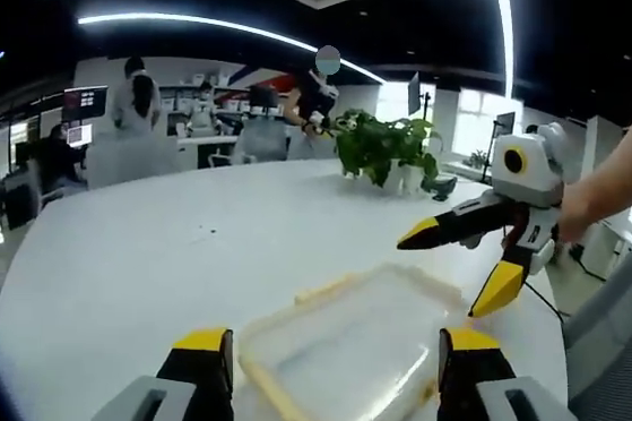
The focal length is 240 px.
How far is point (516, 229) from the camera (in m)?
0.22
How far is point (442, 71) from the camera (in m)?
4.19
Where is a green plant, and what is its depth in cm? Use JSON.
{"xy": [368, 142], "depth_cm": 69.9}
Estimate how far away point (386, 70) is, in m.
5.02
